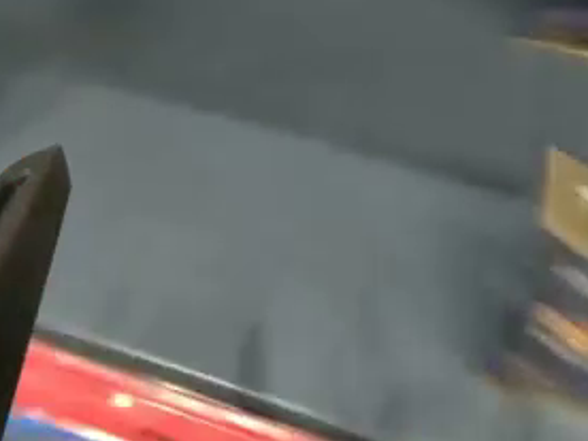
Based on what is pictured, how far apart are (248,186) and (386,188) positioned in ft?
0.22

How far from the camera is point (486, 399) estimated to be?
0.28m

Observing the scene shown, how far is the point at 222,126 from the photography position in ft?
1.17

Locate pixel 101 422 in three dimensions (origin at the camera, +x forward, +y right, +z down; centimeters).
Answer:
(30.0, -8.2, 8.6)

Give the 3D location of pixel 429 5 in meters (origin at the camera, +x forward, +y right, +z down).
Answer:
(0.403, 0.079, -0.126)

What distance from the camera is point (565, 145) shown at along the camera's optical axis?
352 millimetres

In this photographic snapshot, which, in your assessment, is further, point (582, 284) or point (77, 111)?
point (77, 111)

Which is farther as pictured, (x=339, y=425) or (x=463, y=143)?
(x=463, y=143)

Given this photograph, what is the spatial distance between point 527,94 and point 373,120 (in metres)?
0.09

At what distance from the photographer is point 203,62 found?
38.0 cm

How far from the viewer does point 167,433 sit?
292mm

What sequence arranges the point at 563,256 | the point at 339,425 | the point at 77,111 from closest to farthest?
the point at 339,425 → the point at 563,256 → the point at 77,111

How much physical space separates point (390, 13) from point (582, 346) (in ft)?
0.70

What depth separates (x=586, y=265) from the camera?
1.033ft

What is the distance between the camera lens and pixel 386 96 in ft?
1.21

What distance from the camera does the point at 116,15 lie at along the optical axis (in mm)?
398

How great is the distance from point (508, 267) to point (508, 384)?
5.5 cm

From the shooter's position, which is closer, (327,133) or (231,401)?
(231,401)

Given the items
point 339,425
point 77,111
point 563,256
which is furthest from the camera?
point 77,111

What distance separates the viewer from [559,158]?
34.8cm

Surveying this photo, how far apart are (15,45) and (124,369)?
0.20 m

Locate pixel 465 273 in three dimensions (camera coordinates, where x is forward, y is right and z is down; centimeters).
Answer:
(31.4, 7.7, 2.4)

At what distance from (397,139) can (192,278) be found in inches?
4.94
